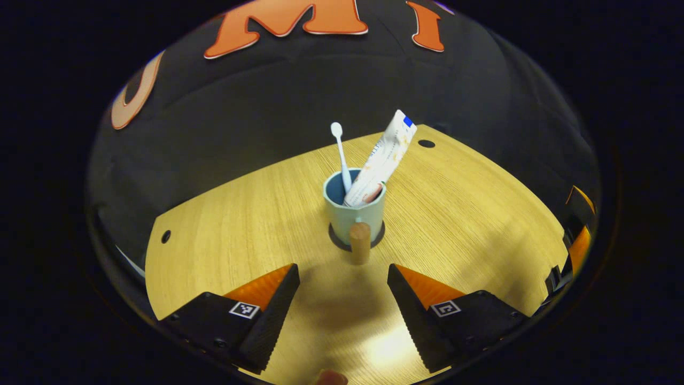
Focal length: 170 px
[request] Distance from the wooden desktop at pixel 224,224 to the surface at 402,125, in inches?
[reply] It's about 16.4 inches.
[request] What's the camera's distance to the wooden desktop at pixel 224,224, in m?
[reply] Depth: 0.333 meters.
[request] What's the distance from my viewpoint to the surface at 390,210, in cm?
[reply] It's about 29.6 centimeters away.
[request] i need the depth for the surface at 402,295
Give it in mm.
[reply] 103 millimeters, roughly.
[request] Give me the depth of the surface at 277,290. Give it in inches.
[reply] Its depth is about 3.8 inches.
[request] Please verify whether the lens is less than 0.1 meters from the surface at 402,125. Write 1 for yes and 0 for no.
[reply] 0
